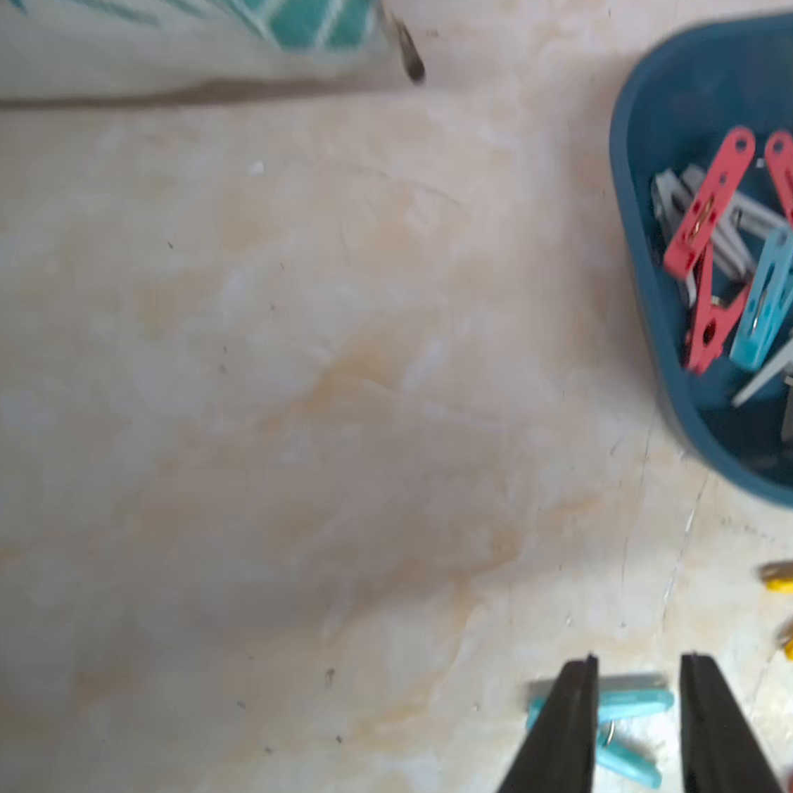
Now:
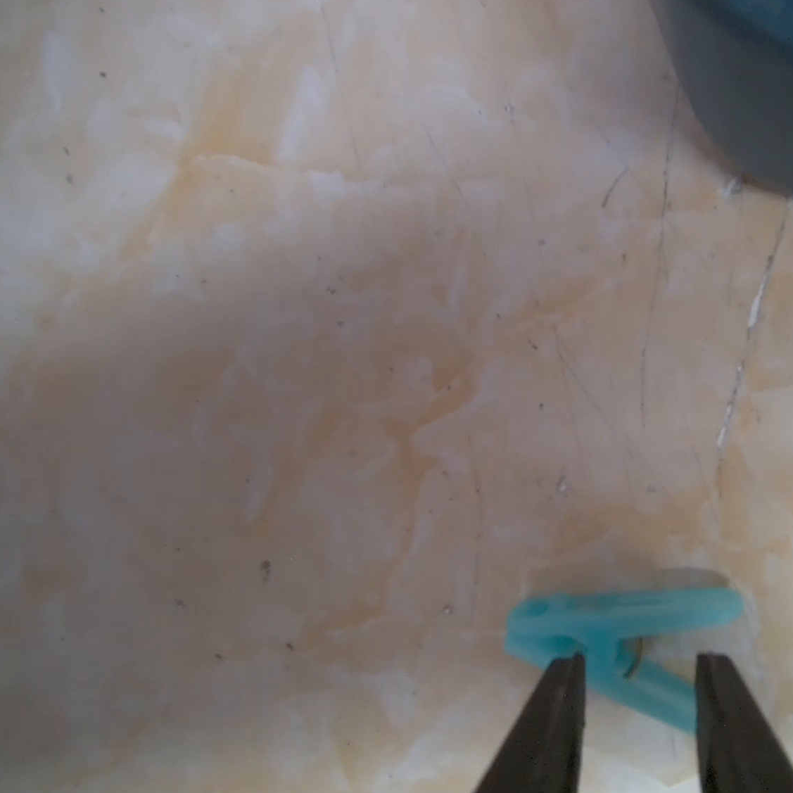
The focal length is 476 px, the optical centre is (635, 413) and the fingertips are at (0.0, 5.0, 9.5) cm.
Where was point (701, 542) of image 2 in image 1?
[650, 660]
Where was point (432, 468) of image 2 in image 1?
[480, 604]
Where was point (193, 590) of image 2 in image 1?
[260, 692]
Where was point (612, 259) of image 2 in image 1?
[613, 484]
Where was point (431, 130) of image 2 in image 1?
[512, 392]
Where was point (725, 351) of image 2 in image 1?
[672, 544]
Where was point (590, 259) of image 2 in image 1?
[599, 482]
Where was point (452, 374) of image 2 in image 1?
[503, 542]
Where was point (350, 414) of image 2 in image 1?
[424, 563]
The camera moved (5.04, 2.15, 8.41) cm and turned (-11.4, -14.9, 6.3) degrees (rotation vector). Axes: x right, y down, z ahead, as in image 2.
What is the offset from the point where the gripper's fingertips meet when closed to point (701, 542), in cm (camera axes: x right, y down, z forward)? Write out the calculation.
Same point in image 1: (650, 660)
Lens distortion: small
Without the rotation = (650, 660) rotated by (11.4, 14.9, -6.3) degrees = (793, 548)
Shift in x = 793 - 701 = 92 px
Pixels from centre = 793 - 635 = 158 px
Depth = (focal length * move right - pixels from centre * move ahead) / shift = (476 * 5.04 - 158 * 8.41) / 92 = (2399.04 - 1328.78) / 92 = 1070.26 / 92 = 11.6 cm
Right of the camera ≈ 1.6 cm
Down from the camera ≈ 2.9 cm
Offset = (right, down, depth) - fingertips = (1.6, 2.9, 11.6) - (0.0, 5.0, 9.5) = (1.6, -2.1, 2.1) cm
Between the fingers? no
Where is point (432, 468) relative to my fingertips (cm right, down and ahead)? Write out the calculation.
Same point in image 1: (480, 604)
Lens distortion: small
Without the rotation = (480, 604) rotated by (11.4, 14.9, -6.3) degrees = (628, 503)
Shift in x = 628 - 432 = 196 px
Pixels from centre = 628 - 635 = -7 px
Depth = (focal length * move right - pixels from centre * move ahead) / shift = (476 * 5.04 - (-7) * 8.41) / 196 = (2399.04 - (-58.87)) / 196 = 2457.91 / 196 = 12.5 cm
Right of the camera = (x - centre x) * depth / focal length = (432 - 635) * 12.5 / 476 = -5.3 cm
Down from the camera = (y - centre y) * depth / focal length = (468 - 413) * 12.5 / 476 = 1.4 cm
Offset = (right, down, depth) - fingertips = (-5.3, 1.4, 12.5) - (0.0, 5.0, 9.5) = (-5.3, -3.6, 3.0) cm
Between the fingers? no
